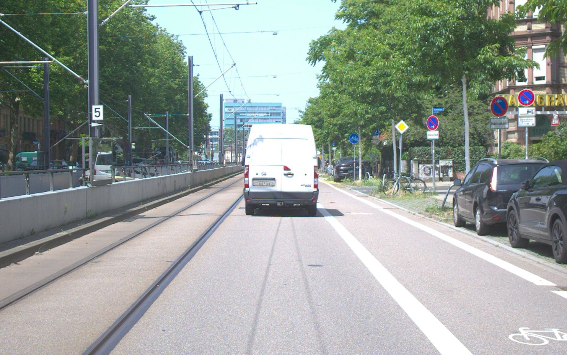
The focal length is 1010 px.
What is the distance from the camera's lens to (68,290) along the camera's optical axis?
11957 mm

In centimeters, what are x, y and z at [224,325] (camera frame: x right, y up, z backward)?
(-53, -141, -945)

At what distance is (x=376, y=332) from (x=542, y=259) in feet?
24.7

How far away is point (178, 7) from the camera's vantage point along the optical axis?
83.6 ft

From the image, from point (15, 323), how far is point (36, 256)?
6444 mm

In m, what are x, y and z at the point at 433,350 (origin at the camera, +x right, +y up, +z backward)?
(1.24, -1.43, -8.28)

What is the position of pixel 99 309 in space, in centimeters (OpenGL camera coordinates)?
(-187, -138, -1039)

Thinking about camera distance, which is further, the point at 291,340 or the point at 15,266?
the point at 15,266

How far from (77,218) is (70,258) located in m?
5.93

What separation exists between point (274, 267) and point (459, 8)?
13.4 m

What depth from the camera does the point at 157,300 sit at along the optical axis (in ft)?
36.9

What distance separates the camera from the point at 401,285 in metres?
12.7

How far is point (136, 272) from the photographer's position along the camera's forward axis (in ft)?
44.8

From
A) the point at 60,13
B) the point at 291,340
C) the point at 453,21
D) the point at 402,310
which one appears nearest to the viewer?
the point at 291,340

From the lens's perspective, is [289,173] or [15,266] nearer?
[15,266]

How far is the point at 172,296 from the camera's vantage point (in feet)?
37.0

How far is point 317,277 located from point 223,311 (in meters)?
3.25

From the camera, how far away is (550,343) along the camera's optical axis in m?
8.77

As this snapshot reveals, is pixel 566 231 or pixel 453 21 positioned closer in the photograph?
pixel 566 231

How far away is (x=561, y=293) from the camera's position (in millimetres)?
12051

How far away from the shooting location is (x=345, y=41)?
6732 centimetres

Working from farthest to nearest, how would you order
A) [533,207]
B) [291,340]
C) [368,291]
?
[533,207] → [368,291] → [291,340]

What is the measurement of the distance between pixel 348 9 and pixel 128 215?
45.7m
